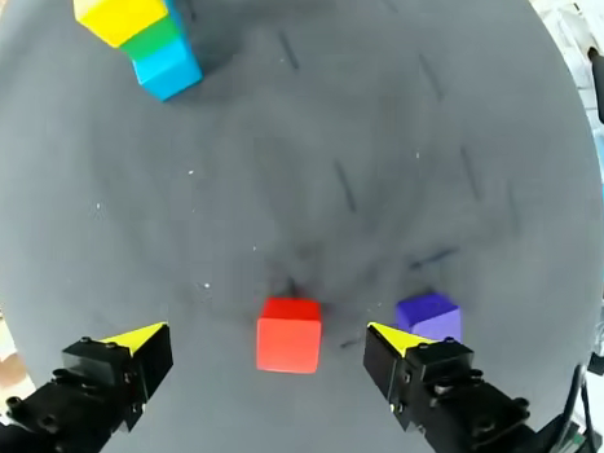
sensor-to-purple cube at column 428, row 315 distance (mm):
128
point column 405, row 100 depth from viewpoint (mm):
145
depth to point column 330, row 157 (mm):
147
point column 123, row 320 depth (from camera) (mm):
154
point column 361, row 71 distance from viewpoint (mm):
143
